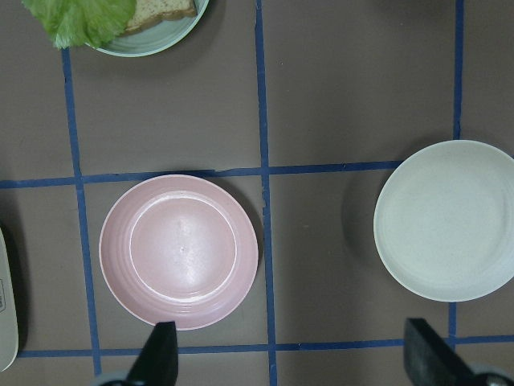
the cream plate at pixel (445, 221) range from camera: 476 millimeters
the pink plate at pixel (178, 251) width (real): 204 millimeters
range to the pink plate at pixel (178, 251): 496 millimeters
